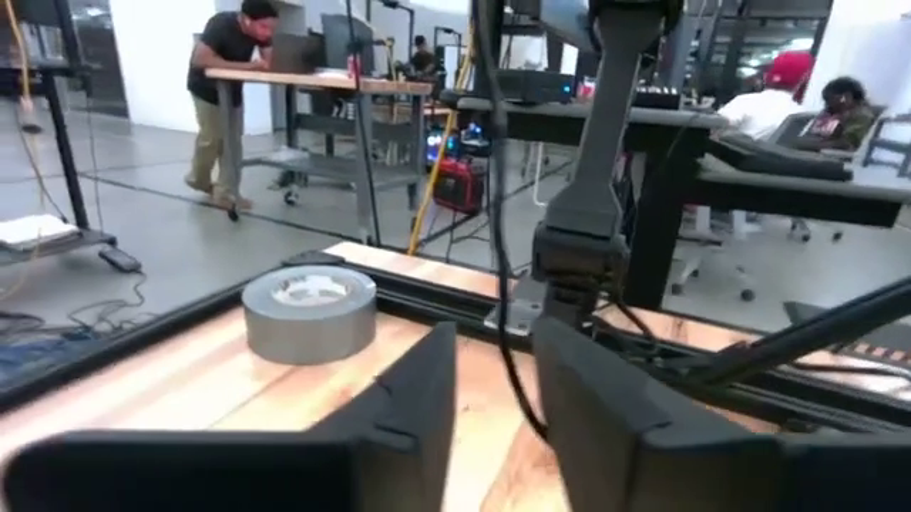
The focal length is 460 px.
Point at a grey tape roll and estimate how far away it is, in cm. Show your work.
Location: (308, 303)
Opposite edges: (245, 315), (375, 315)
Size in pixels = 375 − 245 = 130 px
Real size ≈ 12.5 cm
Depth = focal length × real size / size in pixels = 460 × 12.5 / 130 = 44.2 cm
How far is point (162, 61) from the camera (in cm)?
493.3
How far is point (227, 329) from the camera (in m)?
0.495
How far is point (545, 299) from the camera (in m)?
0.474
